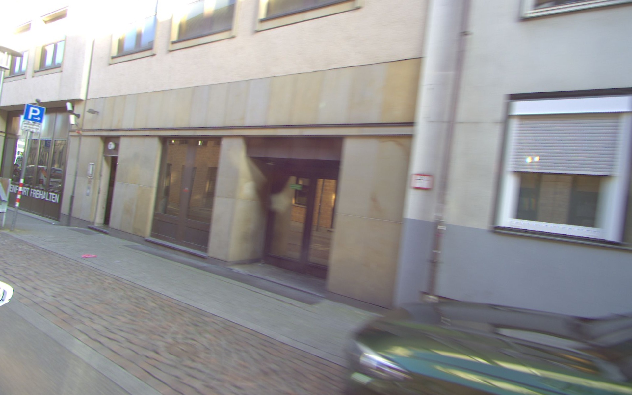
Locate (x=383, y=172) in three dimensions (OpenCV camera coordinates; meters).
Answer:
(1.04, -0.51, 5.12)

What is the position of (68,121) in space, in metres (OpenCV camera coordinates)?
(-9.24, -3.03, 12.06)

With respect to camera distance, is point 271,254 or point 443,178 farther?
point 271,254

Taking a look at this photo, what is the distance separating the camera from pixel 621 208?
145 inches

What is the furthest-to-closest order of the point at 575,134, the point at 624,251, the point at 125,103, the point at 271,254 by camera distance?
the point at 125,103
the point at 271,254
the point at 575,134
the point at 624,251

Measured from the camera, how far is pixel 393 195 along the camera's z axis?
5.03 meters

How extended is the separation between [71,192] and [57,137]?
3.22 metres

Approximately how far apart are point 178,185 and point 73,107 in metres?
7.04

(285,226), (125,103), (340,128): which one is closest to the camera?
(340,128)

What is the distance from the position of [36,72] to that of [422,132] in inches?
586

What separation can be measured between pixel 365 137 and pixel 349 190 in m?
0.87

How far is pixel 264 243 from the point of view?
25.3 ft

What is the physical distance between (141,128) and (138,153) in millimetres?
676

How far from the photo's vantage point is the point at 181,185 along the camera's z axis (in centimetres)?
843

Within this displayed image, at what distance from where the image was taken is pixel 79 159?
1064 cm

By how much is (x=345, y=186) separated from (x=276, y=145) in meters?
1.81

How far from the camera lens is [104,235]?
926 cm

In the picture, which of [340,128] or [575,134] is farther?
[340,128]

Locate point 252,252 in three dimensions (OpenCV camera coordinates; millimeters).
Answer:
(-1467, 1006, 7382)

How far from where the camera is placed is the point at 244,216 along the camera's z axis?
7.06 metres

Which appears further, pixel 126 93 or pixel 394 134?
pixel 126 93

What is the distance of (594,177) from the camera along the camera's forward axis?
153 inches

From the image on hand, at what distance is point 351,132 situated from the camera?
5.43 meters
